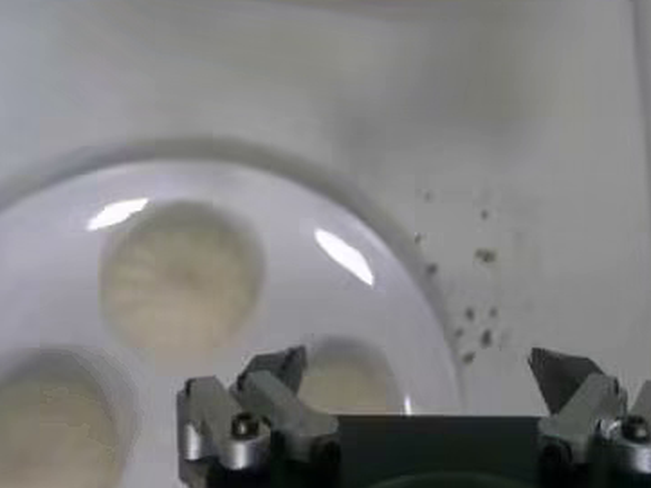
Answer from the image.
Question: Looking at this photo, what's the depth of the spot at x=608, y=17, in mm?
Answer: The spot at x=608, y=17 lies at roughly 457 mm from the camera.

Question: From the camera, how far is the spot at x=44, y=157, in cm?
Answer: From where the picture was taken, the spot at x=44, y=157 is about 35.5 cm away.

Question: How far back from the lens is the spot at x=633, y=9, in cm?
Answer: The z-distance from the camera to the spot at x=633, y=9 is 46.5 cm.

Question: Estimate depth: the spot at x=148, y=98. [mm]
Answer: The spot at x=148, y=98 appears at a camera distance of 372 mm.

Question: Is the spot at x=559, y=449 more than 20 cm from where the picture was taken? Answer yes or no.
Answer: No

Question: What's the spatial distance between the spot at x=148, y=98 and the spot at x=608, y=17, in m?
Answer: The distance separating the spot at x=148, y=98 and the spot at x=608, y=17 is roughly 0.365 m.

